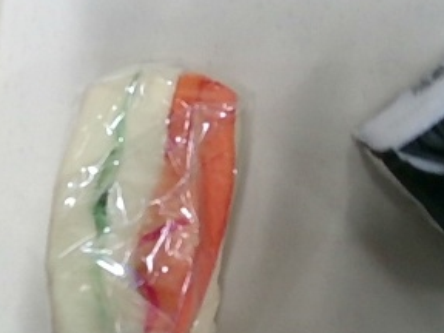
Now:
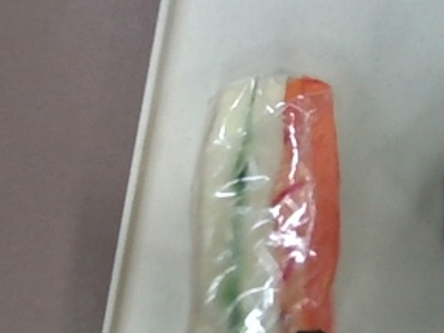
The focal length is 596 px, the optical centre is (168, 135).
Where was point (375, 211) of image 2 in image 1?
[262, 192]
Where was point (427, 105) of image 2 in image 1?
[326, 53]
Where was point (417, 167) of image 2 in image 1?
[314, 134]
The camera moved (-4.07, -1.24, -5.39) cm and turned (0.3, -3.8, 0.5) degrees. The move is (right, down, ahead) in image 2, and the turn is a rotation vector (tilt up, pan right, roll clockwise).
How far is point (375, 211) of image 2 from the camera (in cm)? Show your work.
In image 1: (262, 192)
Lens distortion: small
Without the rotation = (262, 192) rotated by (-0.3, 3.8, -0.5) degrees = (304, 195)
Disparity in x = 304 - 375 = -71 px
Pixels from centre = 304 - 168 = 136 px
Depth = (focal length * move right - pixels from centre * move ahead) / disparity = (596 * (-4.07) - 136 * (-5.39)) / (-71) = (-2425.72 - (-733.04)) / (-71) = -1692.68 / (-71) = 23.8 cm
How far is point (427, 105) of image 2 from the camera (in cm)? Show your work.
In image 1: (326, 53)
Lens distortion: small
Without the rotation = (326, 53) rotated by (-0.3, 3.8, -0.5) degrees = (368, 53)
Disparity in x = 368 - 427 = -59 px
Pixels from centre = 368 - 168 = 200 px
Depth = (focal length * move right - pixels from centre * move ahead) / disparity = (596 * (-4.07) - 200 * (-5.39)) / (-59) = (-2425.72 - (-1078)) / (-59) = -1347.72 / (-59) = 22.8 cm
